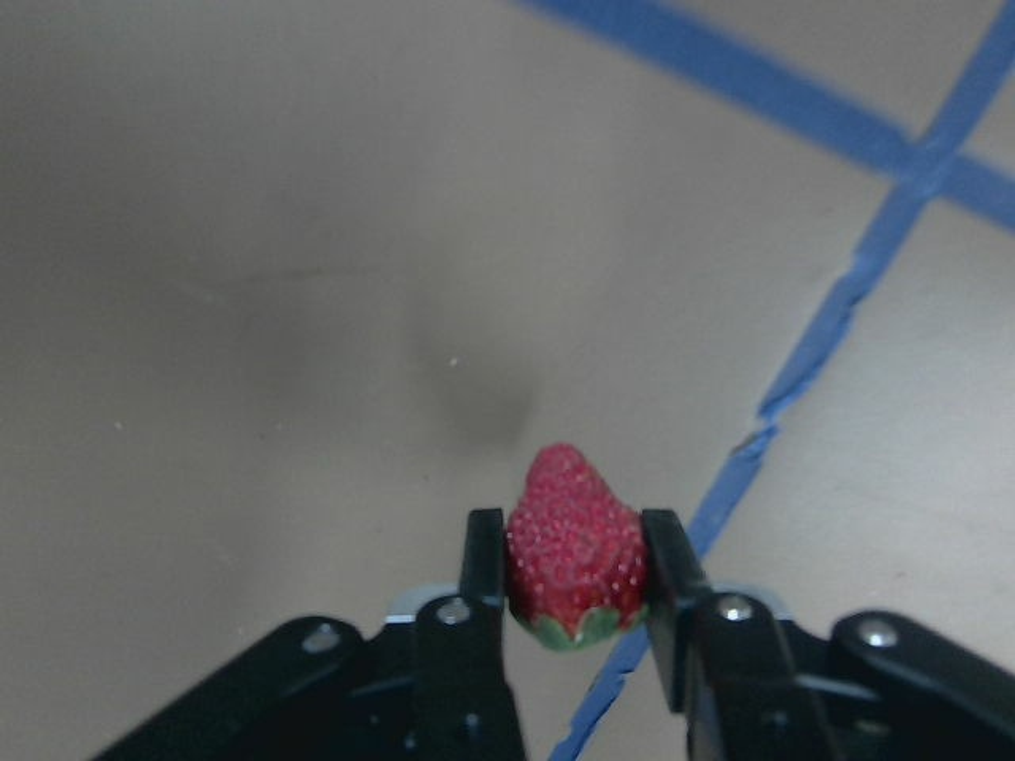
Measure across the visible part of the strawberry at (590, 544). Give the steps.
Physical size ~ 2.6 cm
Edge pixels: (508, 549), (643, 542)
Size in the image = sqrt((643 - 508)**2 + (549 - 542)**2) = 135 px
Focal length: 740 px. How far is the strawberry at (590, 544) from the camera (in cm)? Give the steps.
Distance from the camera = focal length * physical size / size in the image = 740 * 2.6 / 135 = 14.3 cm
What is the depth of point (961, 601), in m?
0.218
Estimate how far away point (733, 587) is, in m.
0.122
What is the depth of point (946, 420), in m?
0.185
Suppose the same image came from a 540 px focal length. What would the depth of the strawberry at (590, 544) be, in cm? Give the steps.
Distance from the camera = focal length * physical size / size in the image = 540 * 2.6 / 135 = 10.4 cm
